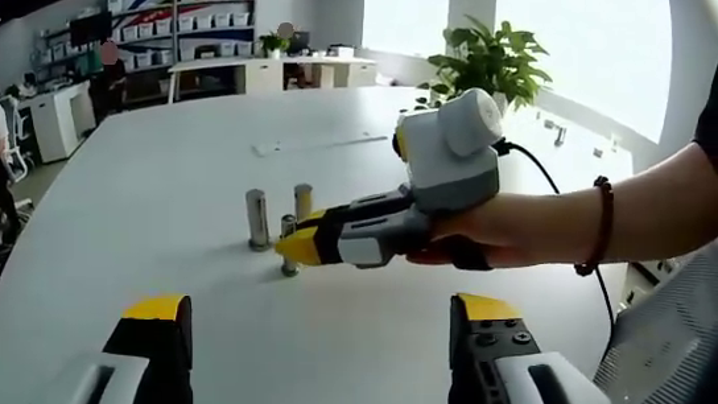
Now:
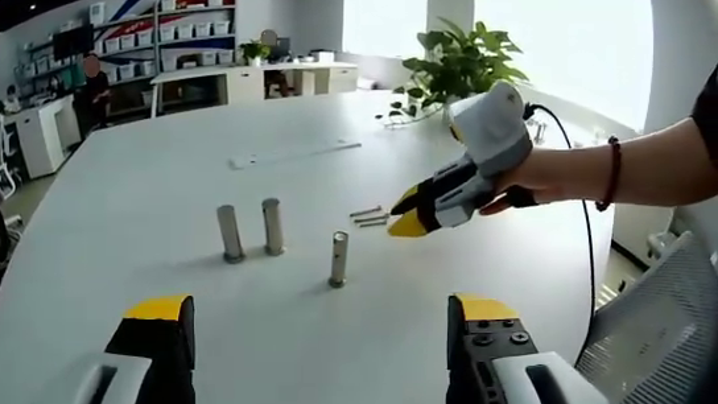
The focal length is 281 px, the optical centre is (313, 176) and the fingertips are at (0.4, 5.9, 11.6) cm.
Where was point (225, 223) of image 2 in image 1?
[252, 209]
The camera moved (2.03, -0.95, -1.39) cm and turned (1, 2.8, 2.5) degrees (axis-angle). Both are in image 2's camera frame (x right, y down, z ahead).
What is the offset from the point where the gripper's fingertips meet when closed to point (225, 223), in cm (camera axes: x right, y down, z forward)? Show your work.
Same point in image 1: (252, 209)
Lens distortion: too large to triangulate
Depth by eye ≈ 27.4 cm
Right of the camera ≈ -9.1 cm
Down from the camera ≈ 4.8 cm
From the fingertips = (right, down, depth) - fingertips = (-9.1, 4.8, 27.4) - (0.4, 5.9, 11.6) = (-9.5, -1.1, 15.8) cm
Would closing now pinch that exact spot? no
